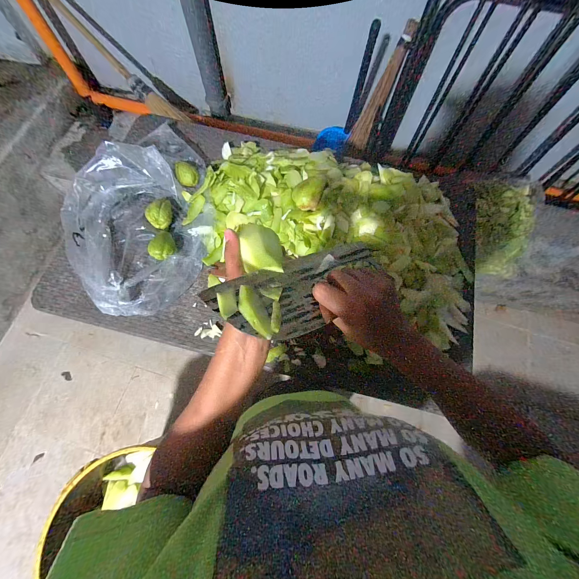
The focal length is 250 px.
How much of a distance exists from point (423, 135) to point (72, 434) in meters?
2.132

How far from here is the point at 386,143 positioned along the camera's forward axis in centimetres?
119.2

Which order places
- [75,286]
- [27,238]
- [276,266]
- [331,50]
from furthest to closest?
[27,238] → [331,50] → [75,286] → [276,266]

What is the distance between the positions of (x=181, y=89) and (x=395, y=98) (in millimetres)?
1056

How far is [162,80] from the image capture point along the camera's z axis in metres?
1.289

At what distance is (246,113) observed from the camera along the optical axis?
1364 millimetres

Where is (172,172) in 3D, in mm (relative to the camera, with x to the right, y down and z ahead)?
(-351, -350, 757)

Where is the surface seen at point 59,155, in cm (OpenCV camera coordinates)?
(-121.8, -71.0, 133.4)

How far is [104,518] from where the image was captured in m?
0.227

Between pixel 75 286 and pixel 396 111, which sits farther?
pixel 396 111

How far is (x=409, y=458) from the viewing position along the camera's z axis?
0.708 ft

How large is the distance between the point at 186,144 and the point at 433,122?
1.029 meters

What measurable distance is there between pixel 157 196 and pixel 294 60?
92.1 cm

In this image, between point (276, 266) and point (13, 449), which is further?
point (13, 449)

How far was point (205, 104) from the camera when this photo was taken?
4.399 ft

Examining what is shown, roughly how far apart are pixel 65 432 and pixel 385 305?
1.559 metres

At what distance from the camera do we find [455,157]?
111.2cm

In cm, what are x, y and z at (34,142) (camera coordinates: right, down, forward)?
(-125.5, -72.1, 124.1)

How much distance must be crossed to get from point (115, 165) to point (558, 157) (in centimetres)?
170.5

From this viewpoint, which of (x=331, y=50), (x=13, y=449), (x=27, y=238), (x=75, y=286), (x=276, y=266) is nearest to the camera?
(x=276, y=266)

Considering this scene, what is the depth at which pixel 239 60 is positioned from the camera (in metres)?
1.183

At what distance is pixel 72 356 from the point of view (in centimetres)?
131.3

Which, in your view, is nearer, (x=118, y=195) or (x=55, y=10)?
(x=118, y=195)
